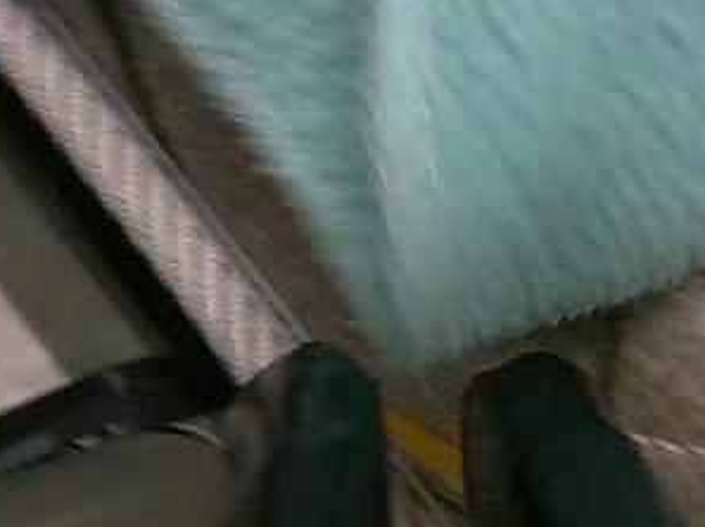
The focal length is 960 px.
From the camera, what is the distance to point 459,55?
0.08 meters

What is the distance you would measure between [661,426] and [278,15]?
5.3cm

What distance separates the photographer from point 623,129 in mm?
82

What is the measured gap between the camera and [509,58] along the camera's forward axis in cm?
8.3

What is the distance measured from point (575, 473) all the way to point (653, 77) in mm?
33

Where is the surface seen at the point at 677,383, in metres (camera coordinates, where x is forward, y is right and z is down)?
(0.090, 0.030, 0.011)

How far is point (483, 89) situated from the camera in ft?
0.27

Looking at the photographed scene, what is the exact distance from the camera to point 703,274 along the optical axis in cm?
8.7

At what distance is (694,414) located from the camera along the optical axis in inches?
3.58

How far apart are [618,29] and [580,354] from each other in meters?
0.03

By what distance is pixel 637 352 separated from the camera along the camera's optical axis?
90 mm

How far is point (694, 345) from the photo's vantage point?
0.09 metres

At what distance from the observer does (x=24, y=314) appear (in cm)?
53.8

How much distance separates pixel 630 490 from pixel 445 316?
23 mm

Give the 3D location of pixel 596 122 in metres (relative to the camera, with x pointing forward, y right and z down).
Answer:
(0.082, 0.020, -0.011)

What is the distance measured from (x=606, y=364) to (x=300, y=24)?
0.04 m

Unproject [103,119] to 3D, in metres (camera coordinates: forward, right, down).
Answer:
(0.124, -0.031, -0.018)
